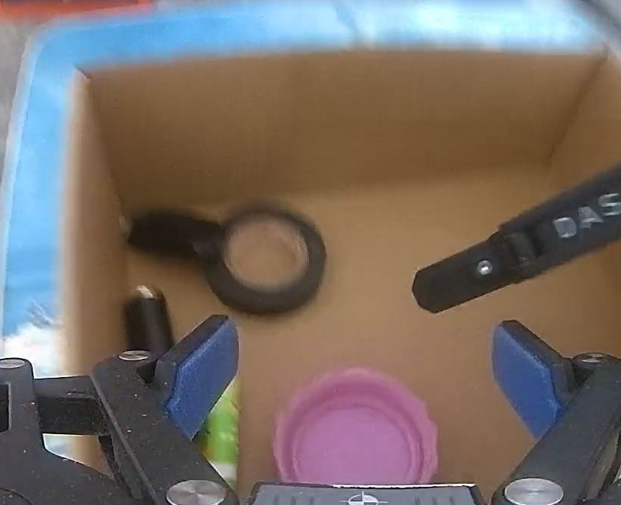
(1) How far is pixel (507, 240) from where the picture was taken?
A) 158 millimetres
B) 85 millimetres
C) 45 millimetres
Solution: A
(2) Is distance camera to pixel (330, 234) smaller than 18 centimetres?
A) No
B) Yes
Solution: A
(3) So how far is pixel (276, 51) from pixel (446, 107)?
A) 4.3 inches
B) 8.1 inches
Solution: A
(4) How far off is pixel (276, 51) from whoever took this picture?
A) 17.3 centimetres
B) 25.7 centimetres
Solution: B
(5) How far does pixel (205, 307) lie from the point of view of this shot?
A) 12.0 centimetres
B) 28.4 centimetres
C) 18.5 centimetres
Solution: B
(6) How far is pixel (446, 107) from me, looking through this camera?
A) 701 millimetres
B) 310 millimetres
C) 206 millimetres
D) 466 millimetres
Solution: B
